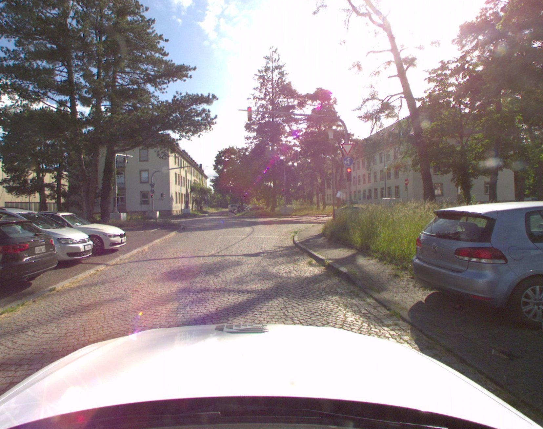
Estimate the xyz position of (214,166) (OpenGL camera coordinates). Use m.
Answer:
(-11.28, 9.08, -60.06)

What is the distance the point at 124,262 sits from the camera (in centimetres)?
938

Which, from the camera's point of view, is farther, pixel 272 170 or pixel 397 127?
pixel 272 170

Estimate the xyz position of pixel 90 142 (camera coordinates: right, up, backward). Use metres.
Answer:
(-10.97, 4.28, -17.89)

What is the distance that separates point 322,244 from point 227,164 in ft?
169

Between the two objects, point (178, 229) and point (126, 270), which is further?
point (178, 229)

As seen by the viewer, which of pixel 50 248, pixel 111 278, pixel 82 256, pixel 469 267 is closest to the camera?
pixel 469 267

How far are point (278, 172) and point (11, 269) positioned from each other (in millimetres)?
40571

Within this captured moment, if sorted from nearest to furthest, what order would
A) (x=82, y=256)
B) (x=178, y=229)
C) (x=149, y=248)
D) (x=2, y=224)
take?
(x=2, y=224)
(x=82, y=256)
(x=149, y=248)
(x=178, y=229)

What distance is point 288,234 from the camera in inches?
667

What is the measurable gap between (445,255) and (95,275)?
7465 millimetres

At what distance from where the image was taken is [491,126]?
70.2 ft

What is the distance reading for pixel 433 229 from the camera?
199 inches

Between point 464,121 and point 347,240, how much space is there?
24530mm

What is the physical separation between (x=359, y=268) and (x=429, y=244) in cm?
244

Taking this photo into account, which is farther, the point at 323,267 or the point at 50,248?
the point at 323,267

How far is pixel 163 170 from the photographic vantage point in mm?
50152

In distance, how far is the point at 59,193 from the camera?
40.5 m

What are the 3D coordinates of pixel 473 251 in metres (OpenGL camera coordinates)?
(2.56, -0.46, -4.44)

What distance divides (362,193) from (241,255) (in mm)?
70591

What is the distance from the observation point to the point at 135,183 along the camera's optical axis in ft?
163

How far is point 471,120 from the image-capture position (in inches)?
1133

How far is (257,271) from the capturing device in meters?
7.40
